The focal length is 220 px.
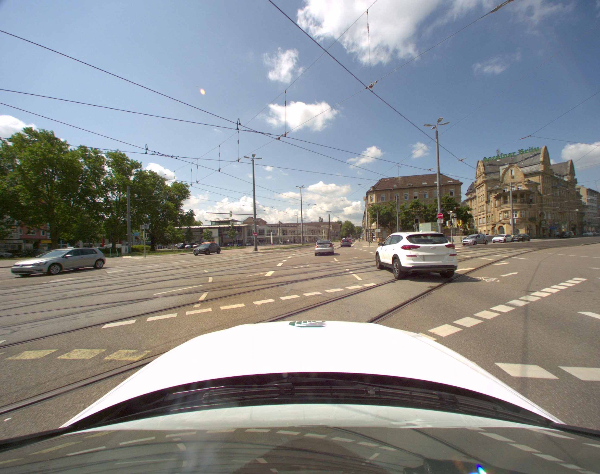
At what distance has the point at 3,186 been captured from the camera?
33452 mm

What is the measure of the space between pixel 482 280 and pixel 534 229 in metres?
75.8

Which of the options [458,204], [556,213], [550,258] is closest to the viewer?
[550,258]

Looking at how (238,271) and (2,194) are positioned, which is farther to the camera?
(2,194)

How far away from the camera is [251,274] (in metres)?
9.86

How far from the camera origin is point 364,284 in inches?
270

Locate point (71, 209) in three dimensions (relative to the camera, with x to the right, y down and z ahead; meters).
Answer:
(-42.22, -4.72, 40.72)

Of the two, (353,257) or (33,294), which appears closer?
(33,294)

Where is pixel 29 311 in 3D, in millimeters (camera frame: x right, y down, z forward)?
(-6464, 1759, 5272)

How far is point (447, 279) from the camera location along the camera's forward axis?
7279 millimetres

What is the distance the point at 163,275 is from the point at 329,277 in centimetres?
771

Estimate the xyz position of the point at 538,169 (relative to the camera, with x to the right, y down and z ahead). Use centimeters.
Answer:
(6778, -1904, 6501)

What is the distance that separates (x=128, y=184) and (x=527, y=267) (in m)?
53.5

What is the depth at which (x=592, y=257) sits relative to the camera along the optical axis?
12354mm

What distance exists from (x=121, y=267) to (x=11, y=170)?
4161 centimetres

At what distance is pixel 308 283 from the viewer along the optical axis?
7.35m

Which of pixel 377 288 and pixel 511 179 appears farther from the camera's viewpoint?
pixel 511 179

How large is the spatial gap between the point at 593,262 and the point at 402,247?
11.2m

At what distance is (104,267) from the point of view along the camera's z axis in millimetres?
15627

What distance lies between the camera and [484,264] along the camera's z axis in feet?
34.6

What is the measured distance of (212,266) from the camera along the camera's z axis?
13520 millimetres

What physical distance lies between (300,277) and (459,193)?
228 ft

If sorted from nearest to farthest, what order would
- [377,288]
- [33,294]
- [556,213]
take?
[377,288], [33,294], [556,213]
